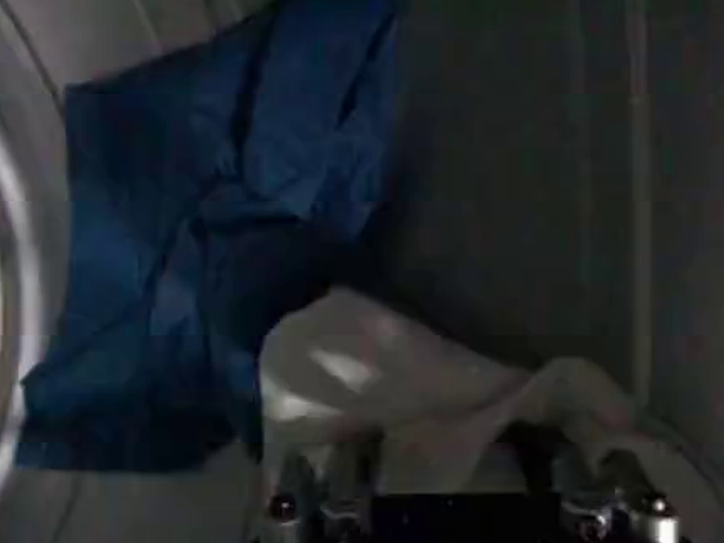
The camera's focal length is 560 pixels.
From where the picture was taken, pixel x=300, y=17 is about 25.0 centimeters away.
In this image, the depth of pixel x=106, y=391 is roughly 32.9 centimeters.
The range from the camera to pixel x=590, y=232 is 23.4 centimeters.
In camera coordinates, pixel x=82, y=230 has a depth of 31.7 centimeters.
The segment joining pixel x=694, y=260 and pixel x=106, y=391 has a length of 31.2 centimeters.
